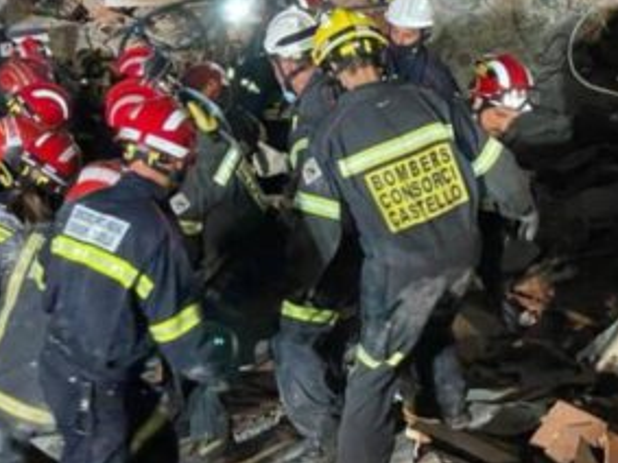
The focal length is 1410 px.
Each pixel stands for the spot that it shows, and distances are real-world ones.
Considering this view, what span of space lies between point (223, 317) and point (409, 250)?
4.10 ft

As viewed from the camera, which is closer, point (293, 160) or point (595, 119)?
point (293, 160)

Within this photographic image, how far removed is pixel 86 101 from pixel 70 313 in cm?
346

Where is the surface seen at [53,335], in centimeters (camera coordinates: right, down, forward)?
(-86, 35, 471)

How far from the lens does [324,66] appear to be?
5653 millimetres

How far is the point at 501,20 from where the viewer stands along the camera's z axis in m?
10.1

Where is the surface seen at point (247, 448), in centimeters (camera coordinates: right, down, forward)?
(-29, 103, 674)

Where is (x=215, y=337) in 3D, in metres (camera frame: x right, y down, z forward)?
(-0.32, 0.35, 4.74)

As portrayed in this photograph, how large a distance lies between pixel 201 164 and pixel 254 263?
1.79ft

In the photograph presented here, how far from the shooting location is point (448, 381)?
21.0 ft

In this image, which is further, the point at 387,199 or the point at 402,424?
the point at 402,424

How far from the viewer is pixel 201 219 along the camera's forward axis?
20.2 feet

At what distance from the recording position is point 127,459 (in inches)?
193

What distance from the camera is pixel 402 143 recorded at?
17.5ft

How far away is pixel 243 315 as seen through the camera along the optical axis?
6.41 m

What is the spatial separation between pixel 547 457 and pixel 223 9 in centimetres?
513

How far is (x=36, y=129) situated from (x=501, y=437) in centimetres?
231

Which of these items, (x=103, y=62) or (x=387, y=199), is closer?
(x=387, y=199)

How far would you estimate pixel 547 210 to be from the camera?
914 centimetres

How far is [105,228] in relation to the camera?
4.54 metres

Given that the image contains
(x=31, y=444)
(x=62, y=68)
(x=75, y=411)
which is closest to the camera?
(x=75, y=411)

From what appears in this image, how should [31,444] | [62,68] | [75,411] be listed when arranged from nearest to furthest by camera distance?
[75,411] < [31,444] < [62,68]

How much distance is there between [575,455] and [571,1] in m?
5.30
